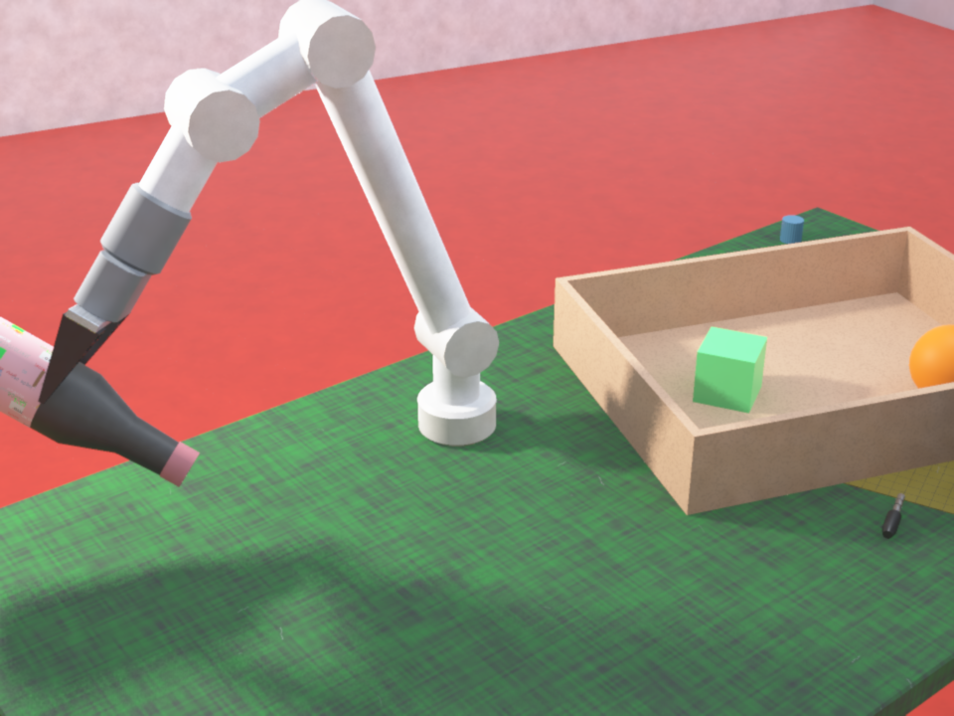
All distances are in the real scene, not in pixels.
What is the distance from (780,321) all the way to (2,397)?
770mm

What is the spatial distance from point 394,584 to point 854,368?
53.3cm

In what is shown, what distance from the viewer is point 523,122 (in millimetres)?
3804

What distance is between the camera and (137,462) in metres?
0.978

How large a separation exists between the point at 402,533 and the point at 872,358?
1.718ft

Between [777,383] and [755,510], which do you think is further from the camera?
[777,383]

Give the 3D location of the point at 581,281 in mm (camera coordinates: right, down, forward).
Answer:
(102, -74, 1270)

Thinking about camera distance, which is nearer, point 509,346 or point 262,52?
point 262,52

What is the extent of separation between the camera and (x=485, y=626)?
3.082ft

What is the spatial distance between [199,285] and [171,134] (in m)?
1.967

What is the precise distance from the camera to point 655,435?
109.3cm

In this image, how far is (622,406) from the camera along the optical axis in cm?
115.3

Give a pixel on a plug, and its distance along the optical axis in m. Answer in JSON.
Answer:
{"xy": [893, 518], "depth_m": 1.034}

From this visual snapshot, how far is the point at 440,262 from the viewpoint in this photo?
3.492 ft

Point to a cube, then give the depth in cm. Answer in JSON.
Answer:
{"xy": [729, 369], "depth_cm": 117.4}

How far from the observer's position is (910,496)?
3.537 feet

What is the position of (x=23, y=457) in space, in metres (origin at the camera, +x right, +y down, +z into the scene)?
(-0.788, 0.173, 2.268)

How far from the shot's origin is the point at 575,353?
1247mm

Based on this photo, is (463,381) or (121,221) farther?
(463,381)
